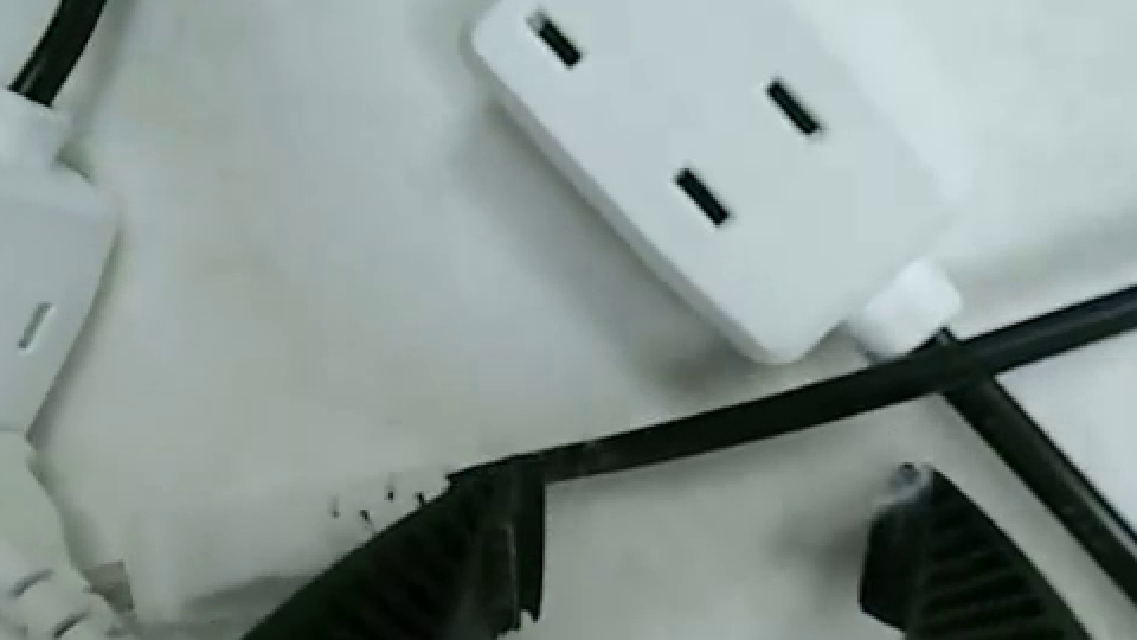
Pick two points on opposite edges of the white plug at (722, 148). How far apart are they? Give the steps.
True size ~ 2.8 cm
Edge pixels: (628, 238), (827, 50)
Size in the image = sqrt((827 - 628)**2 + (238 - 50)**2) = 274 px
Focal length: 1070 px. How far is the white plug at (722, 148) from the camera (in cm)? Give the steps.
Distance = focal length * true size / size in the image = 1070 * 2.8 / 274 = 10.9 cm
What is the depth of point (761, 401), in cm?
12.0
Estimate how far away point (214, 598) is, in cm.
14.8
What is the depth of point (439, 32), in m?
0.131
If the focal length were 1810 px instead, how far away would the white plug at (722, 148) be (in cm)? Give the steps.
Distance = focal length * true size / size in the image = 1810 * 2.8 / 274 = 18.5 cm
